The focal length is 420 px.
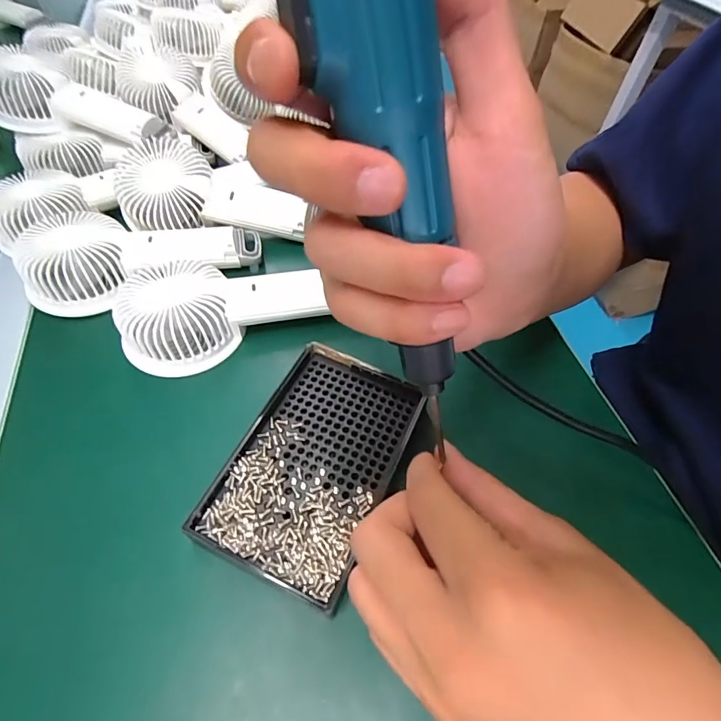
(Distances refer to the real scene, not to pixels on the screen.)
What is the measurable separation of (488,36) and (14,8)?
0.879 meters

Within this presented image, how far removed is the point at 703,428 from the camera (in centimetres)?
30.1

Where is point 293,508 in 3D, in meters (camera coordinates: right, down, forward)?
(-0.037, 0.082, 0.232)

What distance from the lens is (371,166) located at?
0.112 metres

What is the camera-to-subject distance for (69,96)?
38.3 cm

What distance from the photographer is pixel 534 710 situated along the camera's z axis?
0.382 ft

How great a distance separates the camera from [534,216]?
135 millimetres

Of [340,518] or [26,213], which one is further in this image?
[26,213]

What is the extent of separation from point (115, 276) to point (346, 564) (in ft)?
0.890

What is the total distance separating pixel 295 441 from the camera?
0.255m

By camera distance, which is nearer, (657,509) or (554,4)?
(657,509)

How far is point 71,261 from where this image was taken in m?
0.307

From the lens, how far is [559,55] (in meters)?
1.516

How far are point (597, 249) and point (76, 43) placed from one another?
2.142 feet

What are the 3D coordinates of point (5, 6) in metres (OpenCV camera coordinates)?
(-0.539, -0.538, 0.633)

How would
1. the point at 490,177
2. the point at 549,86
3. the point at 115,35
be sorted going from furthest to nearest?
the point at 549,86
the point at 115,35
the point at 490,177

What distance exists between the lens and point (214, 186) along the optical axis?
1.140ft

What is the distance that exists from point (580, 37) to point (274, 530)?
6.503 ft

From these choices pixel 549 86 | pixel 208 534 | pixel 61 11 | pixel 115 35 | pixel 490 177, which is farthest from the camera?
pixel 549 86

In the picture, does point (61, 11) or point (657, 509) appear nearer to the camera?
point (657, 509)

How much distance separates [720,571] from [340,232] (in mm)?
280

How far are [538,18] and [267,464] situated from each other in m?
2.156

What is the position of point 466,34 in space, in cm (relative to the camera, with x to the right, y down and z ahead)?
(3.0, -9.2, 11.8)
